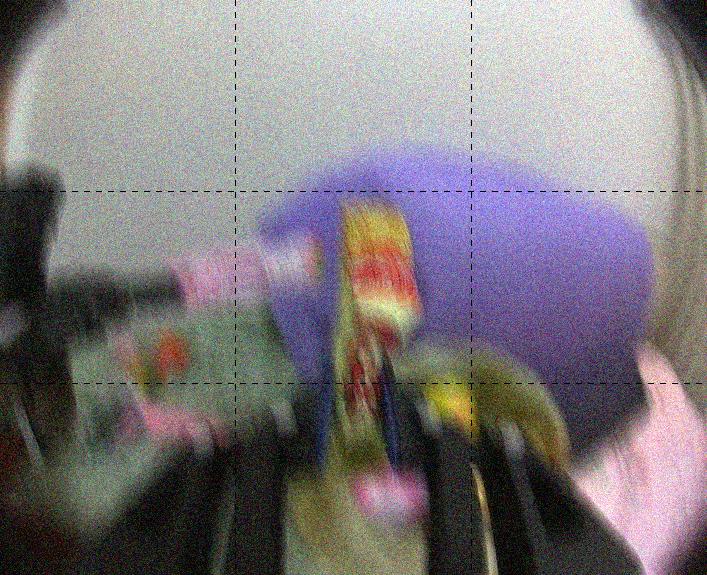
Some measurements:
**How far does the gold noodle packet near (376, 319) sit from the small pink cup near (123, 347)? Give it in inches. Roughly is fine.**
About 18 inches

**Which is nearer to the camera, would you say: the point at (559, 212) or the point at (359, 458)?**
The point at (359, 458)

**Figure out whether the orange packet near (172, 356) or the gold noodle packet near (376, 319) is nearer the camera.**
The gold noodle packet

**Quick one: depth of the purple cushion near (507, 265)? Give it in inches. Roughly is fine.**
About 12 inches

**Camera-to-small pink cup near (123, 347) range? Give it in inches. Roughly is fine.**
About 13 inches

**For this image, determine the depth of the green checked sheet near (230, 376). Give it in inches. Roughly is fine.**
About 13 inches

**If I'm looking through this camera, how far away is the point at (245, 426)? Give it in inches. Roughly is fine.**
About 12 inches

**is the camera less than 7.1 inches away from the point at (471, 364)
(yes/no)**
No

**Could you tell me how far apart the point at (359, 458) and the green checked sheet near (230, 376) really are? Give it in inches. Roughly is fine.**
About 12 inches

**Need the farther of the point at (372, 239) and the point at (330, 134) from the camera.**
The point at (330, 134)

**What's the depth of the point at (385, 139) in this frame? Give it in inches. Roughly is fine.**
About 13 inches

